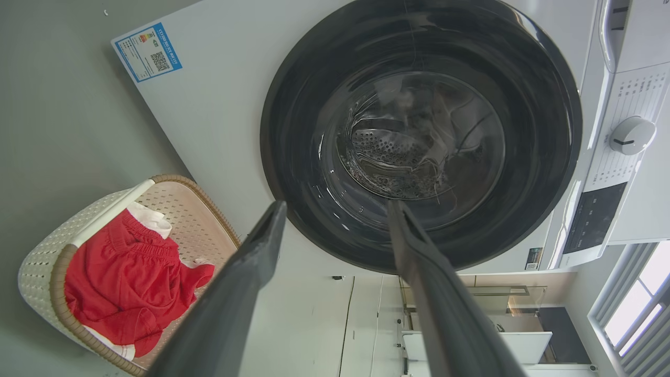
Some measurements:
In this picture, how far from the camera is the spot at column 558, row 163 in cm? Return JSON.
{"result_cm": 34.1}
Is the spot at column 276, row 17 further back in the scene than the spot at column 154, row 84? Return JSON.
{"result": false}
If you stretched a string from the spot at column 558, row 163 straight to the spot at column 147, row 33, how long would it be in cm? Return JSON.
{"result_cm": 64.6}
